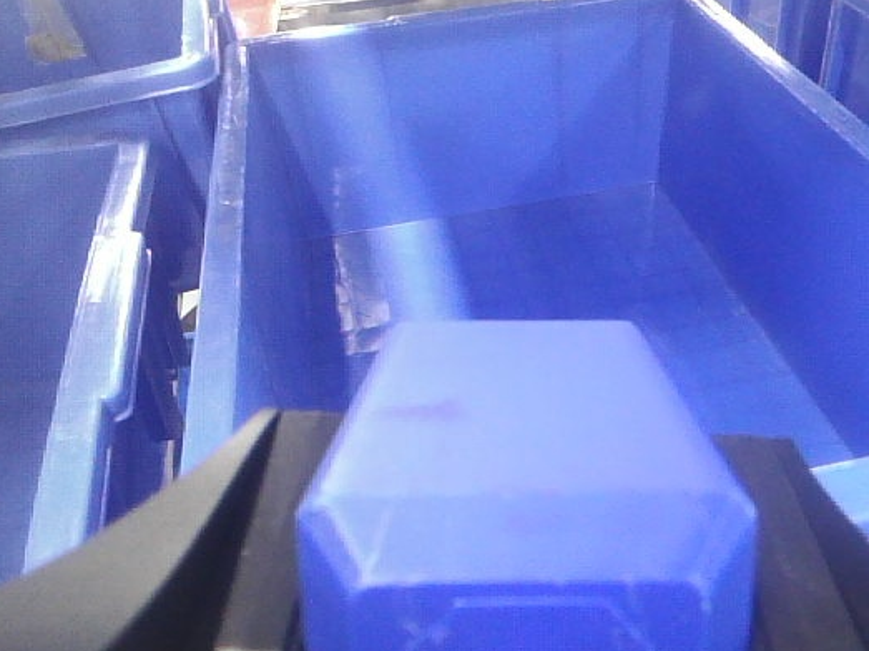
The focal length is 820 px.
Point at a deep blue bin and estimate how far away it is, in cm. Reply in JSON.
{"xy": [527, 528], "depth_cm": 7.1}
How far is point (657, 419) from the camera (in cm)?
8.8
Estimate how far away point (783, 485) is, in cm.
9.6
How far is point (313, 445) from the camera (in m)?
0.105
